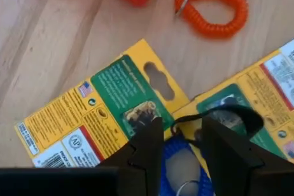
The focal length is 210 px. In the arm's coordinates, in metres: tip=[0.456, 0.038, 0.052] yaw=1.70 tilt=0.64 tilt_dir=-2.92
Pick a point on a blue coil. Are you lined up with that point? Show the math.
Blue coil: at (176, 164)
Going straight down, the gripper lands at: (180, 130)
Offset right in the picture ≈ -0.003 m
Offset up in the picture ≈ -0.023 m
Picture right, in the arm's axes = (cos(yaw), sin(yaw)) = (cos(1.70), sin(1.70)) = (-0.129, 0.992)
Picture up, in the arm's axes = (-sin(yaw), cos(yaw)) = (-0.992, -0.129)
Move = offset right * picture right + offset up * picture up = -0.003 * (-0.129, 0.992) + (-0.023) * (-0.992, -0.129) = (0.023, 0.000) m
Target = tip + move = (0.456, 0.038) + (0.023, 0.000) = (0.479, 0.038) m
Distance to move = sqrt(0.023^2 + 0.000^2) = 0.023 m
Lined up (within 0.02 m)? 0.023 >= 0.02, so no
